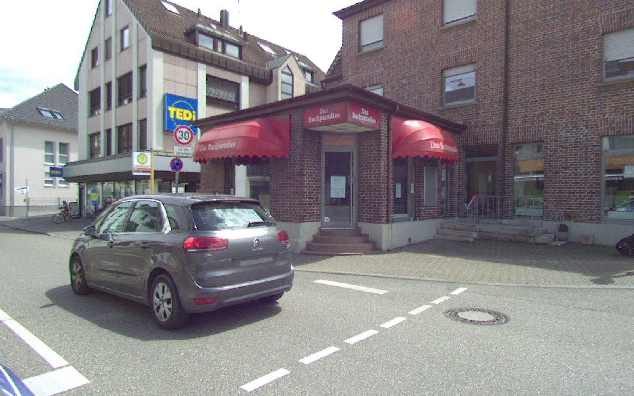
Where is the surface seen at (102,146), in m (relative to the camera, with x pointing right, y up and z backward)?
(-14.68, 3.43, -26.29)

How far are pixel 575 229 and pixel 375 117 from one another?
709cm

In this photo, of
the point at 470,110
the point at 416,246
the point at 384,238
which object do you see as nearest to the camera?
the point at 384,238

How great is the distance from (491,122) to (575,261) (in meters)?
6.01

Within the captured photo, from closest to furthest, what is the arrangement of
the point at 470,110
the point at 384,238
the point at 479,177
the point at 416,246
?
the point at 384,238, the point at 416,246, the point at 470,110, the point at 479,177

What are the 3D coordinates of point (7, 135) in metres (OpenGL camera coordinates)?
(-26.52, 5.25, -32.94)

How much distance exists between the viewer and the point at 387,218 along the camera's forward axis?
413 inches

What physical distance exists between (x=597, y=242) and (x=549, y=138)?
3.32 m

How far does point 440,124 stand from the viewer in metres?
12.6

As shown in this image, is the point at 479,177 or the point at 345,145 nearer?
the point at 345,145

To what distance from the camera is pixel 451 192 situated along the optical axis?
13.9m

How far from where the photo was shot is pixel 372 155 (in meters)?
10.4

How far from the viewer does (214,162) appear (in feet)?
42.0

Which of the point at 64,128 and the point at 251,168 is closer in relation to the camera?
the point at 251,168

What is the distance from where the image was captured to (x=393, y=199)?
10.7 m

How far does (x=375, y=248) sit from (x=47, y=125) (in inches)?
1460

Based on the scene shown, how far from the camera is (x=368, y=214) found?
10491 mm

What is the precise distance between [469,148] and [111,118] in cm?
2200

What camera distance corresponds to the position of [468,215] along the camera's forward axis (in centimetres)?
1389

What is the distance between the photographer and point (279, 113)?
1074cm

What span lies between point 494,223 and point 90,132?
90.1 feet

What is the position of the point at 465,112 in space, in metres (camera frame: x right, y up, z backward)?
(5.35, 3.01, -13.84)

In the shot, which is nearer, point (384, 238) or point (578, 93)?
point (384, 238)
